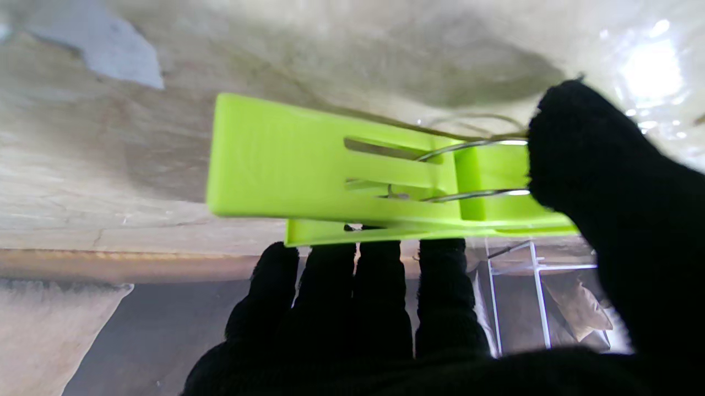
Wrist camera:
Prompt: What distance is the spot at (x=57, y=289) from the camera at? [cm] Just the number.
Response: 34.7

Prompt: Check whether the distance from the camera to the spot at (x=41, y=253) exceeds 20 centimeters. Answer yes or no.
Response: Yes

Prompt: The spot at (x=136, y=220) and the spot at (x=85, y=198): distance? [cm] Just the number.
Response: 5.6

Prompt: The spot at (x=85, y=198) further away than the spot at (x=642, y=84)? Answer yes or no.
Response: Yes

